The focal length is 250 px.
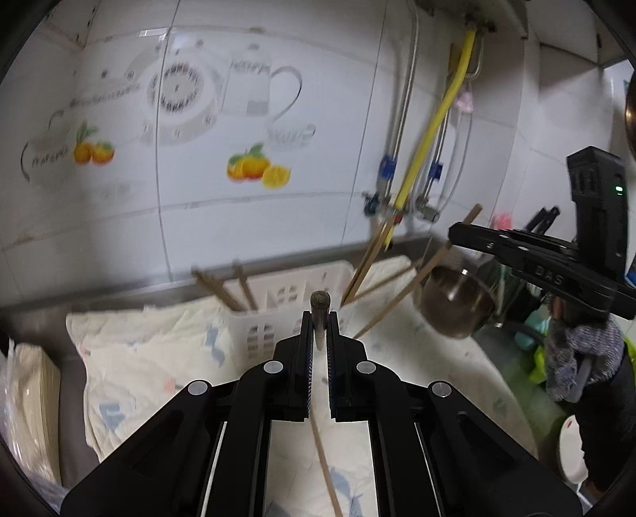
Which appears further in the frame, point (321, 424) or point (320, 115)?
point (320, 115)

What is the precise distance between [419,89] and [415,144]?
0.412ft

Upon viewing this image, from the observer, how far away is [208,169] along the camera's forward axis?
0.292 m

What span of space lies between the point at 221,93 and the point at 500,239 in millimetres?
343

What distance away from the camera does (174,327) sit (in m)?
0.323

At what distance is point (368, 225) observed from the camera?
1.704 ft

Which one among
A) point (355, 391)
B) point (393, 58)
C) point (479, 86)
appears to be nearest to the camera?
point (355, 391)

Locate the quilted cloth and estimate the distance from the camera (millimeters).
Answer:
[151,358], 298 millimeters

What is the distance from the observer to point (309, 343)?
0.320 feet

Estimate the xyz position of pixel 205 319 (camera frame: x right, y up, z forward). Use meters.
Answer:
(-0.183, -0.101, 0.353)

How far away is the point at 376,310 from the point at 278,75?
1.553 ft

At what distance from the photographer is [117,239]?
259mm

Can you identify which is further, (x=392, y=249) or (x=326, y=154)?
(x=392, y=249)

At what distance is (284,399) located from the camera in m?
0.068

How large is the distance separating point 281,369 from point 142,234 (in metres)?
0.321

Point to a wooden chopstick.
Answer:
(320, 304)

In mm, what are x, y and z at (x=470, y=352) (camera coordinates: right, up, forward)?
(324, -204, 426)

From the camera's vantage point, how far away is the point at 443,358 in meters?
0.409

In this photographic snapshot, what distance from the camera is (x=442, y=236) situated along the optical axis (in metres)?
0.636
